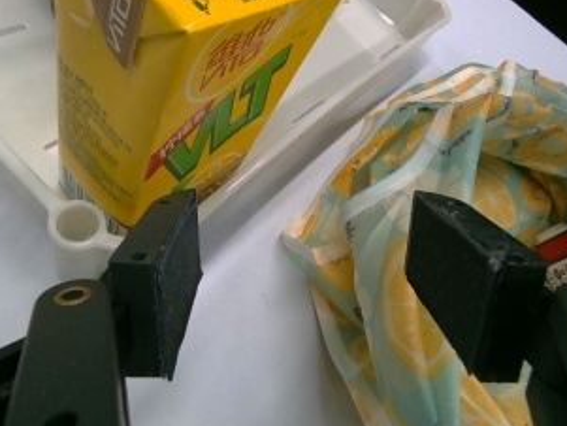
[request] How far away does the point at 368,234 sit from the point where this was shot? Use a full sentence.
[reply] The z-distance from the camera to the point at 368,234 is 15.3cm.
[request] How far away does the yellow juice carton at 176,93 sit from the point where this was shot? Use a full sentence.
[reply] The z-distance from the camera to the yellow juice carton at 176,93 is 9.3cm.
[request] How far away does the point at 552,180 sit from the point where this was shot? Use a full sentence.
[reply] The z-distance from the camera to the point at 552,180 is 29.9cm.
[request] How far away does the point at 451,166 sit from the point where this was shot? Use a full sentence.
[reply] The z-distance from the camera to the point at 451,166 is 16.2cm.
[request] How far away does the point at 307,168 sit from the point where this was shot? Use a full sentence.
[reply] The z-distance from the camera to the point at 307,168 is 22.5cm.
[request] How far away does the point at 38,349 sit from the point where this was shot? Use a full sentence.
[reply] The z-distance from the camera to the point at 38,349 is 5.4cm.
